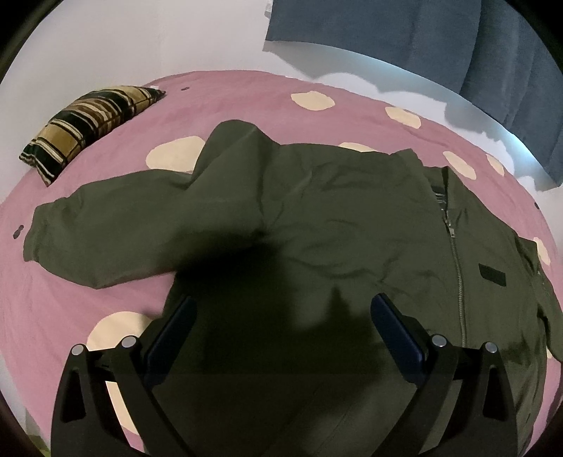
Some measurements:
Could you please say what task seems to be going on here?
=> A dark green jacket seems to be being spread out or folded.
Camera-to-spot at (118, 316) range in millimetres? A rough figure will do.
=> roughly 131 mm
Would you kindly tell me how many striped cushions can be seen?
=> There is one striped cushion.
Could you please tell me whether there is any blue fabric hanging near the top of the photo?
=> Yes, there is.
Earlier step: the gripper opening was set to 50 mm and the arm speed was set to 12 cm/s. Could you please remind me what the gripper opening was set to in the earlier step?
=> 50 mm
Which of the spot at (245, 332) or the olive green zip jacket seen at (334, 225) is the shorter distance from the camera?
=> the spot at (245, 332)
Checking: how far is the spot at (241, 87) from my camera right now in millimetres? A rough figure will do.
=> roughly 455 mm
